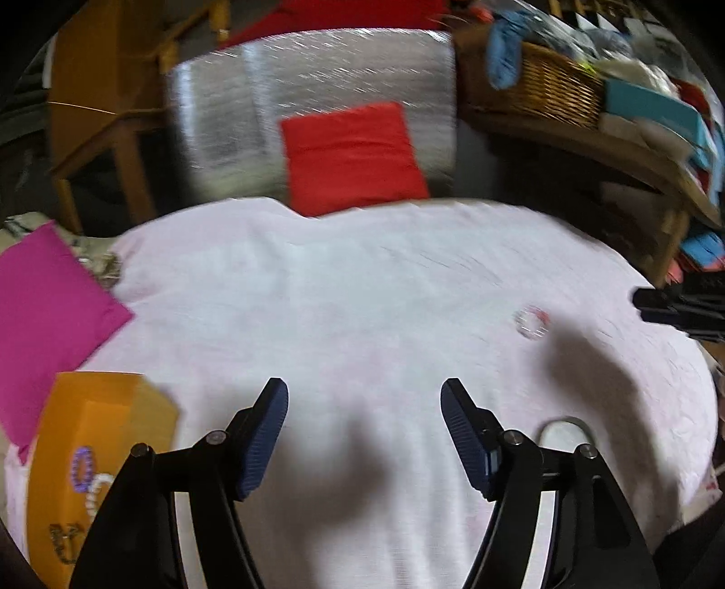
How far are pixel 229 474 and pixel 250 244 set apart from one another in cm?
47.0

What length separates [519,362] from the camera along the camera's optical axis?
0.236 meters

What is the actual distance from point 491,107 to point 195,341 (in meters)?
0.866

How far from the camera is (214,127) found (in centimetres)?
69.0

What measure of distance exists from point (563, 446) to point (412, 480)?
129 millimetres

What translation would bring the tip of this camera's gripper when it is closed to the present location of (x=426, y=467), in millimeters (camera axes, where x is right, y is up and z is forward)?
(47, -79, 46)

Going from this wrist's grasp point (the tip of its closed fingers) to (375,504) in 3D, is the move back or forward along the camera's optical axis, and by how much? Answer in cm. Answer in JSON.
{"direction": "forward", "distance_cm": 2.9}

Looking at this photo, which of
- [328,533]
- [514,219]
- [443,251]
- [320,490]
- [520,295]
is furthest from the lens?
[514,219]

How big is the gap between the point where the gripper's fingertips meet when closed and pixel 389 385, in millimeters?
113

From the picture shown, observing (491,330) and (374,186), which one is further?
(374,186)

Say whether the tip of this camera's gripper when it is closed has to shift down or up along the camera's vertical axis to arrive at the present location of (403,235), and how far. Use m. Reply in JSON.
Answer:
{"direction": "up", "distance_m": 0.168}

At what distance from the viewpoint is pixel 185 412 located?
0.223m

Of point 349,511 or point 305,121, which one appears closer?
point 349,511

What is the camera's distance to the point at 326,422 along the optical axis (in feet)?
0.707

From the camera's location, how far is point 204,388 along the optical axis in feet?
0.811

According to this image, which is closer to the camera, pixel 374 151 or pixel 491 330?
pixel 491 330

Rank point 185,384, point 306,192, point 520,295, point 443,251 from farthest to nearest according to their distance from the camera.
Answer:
point 306,192 → point 443,251 → point 520,295 → point 185,384

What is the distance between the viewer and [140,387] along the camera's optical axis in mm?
166

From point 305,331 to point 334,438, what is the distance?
0.427 ft

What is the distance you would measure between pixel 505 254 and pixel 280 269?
35.6 cm

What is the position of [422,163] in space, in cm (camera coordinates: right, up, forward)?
(21.9, 53.7, 89.2)

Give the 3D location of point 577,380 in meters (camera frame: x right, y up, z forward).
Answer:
(0.213, -0.067, 0.208)

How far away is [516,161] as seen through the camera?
0.882 meters

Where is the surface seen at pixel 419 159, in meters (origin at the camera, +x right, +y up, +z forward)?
(0.208, 0.549, 0.880)

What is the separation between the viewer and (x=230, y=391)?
24.3cm

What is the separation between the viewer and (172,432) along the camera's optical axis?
7.68 inches

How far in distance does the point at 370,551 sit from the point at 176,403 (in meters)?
0.230
